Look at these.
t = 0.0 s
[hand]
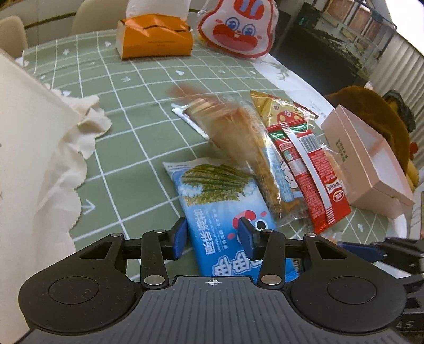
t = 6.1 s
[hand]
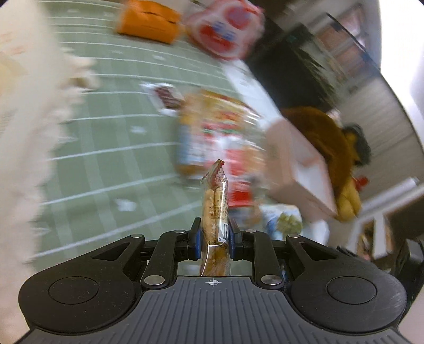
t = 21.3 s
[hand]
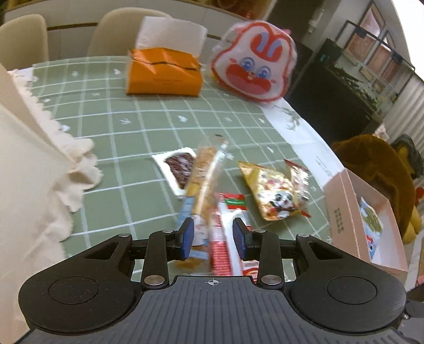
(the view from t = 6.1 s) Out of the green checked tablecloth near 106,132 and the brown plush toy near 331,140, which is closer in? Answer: the green checked tablecloth
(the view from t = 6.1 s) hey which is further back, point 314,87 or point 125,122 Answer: point 314,87
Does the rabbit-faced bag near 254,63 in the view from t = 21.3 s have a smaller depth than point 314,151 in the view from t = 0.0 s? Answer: no
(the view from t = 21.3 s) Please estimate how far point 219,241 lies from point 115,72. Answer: 0.408 meters
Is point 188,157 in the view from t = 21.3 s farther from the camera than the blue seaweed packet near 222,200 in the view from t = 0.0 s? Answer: yes
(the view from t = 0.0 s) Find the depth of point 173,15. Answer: 0.308 meters
